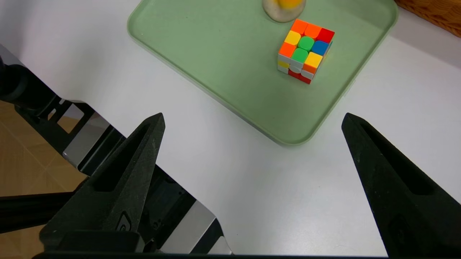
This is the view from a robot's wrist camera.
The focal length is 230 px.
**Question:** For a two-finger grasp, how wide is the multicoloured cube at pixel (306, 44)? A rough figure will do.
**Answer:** I'd estimate 6 cm.

